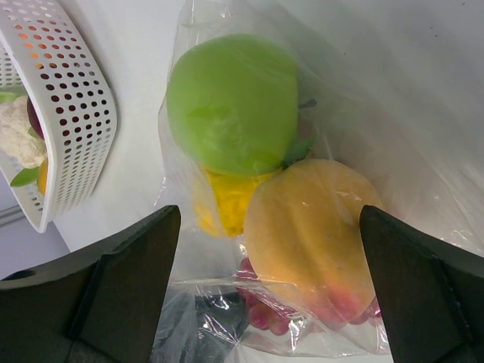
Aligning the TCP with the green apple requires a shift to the left.
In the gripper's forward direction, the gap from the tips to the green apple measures 2 inches.
